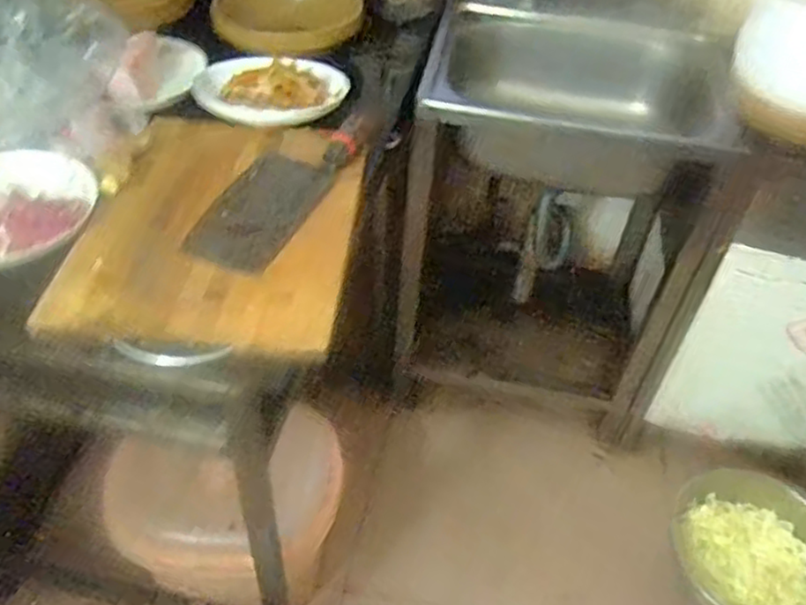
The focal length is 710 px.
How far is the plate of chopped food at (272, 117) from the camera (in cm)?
94.3
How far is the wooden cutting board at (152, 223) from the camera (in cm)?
77.0
